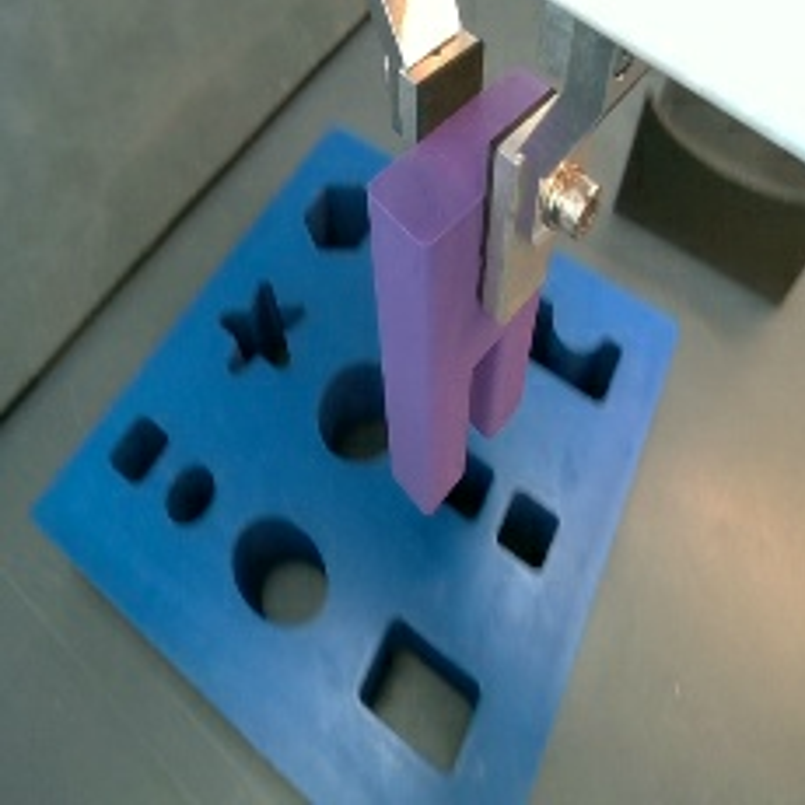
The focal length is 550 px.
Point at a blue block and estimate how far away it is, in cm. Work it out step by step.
Position in the image: (243, 453)
Opposite edges: (182, 322), (584, 632)
Size in the image = sqrt((584 - 182)^2 + (632 - 322)^2) = 508 px
Physical size: about 22.8 cm
Distance = focal length * physical size / size in the image = 550 * 22.8 / 508 = 24.7 cm
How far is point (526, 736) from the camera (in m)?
0.21
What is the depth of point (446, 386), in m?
0.16
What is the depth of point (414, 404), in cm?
16.6
